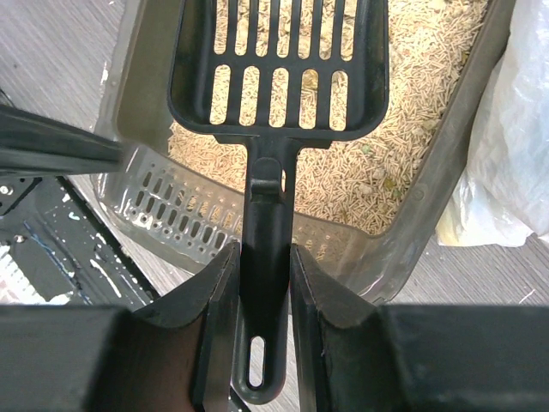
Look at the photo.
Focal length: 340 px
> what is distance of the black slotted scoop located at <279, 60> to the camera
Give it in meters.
Approx. 0.176 meters.
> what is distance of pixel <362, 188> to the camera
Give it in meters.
Approx. 0.275 meters.
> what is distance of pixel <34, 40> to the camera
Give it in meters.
Approx. 0.342 meters.
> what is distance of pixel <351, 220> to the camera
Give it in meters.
Approx. 0.280 meters.
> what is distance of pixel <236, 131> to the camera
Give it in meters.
Approx. 0.150 meters.
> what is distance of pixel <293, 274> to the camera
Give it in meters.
Approx. 0.118 meters.
